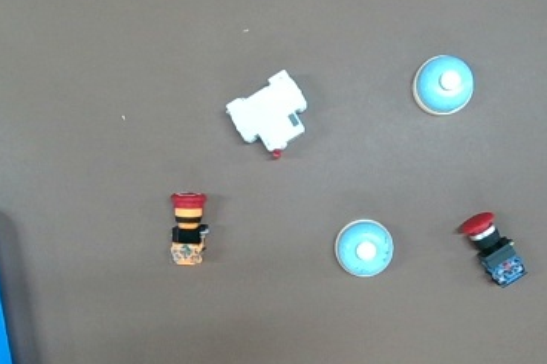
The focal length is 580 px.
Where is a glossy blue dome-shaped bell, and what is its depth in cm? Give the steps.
Location: (443, 83)
Endpoints: (413, 85), (473, 85)
Apparent size = 473 - 413 = 60 px
Real size ≈ 6.2 cm
Distance = focal length · real size / apparent size = 580 · 6.2 / 60 = 59.9 cm
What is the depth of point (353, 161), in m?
0.644
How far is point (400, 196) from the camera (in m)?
0.645
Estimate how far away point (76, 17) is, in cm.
63.7
